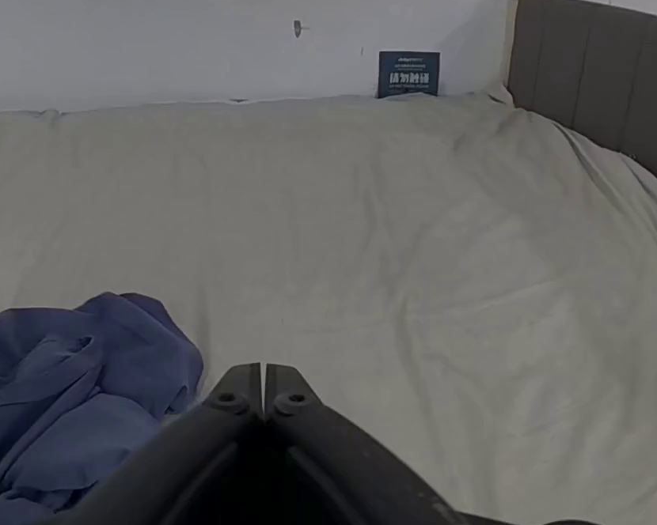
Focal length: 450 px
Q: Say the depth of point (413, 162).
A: Maybe 73.1 cm.
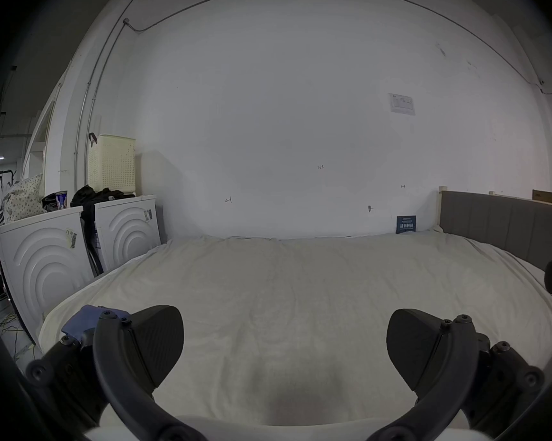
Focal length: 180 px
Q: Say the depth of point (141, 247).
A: Maybe 105.4 cm.
